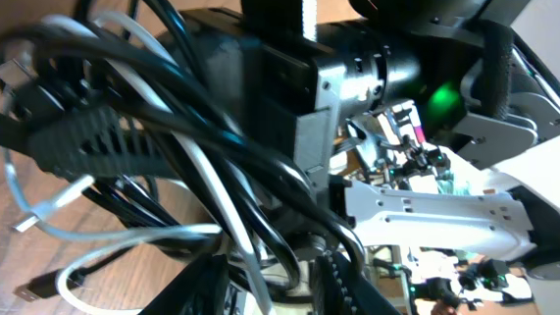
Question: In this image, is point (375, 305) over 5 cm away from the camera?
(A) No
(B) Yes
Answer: B

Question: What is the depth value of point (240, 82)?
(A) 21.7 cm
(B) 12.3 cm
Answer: B

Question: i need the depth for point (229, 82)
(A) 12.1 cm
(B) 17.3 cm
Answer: A

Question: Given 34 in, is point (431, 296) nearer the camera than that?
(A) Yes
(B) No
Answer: B

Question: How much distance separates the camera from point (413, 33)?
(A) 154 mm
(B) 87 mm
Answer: A

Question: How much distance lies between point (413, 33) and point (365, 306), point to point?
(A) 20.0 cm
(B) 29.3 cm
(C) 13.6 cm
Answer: C

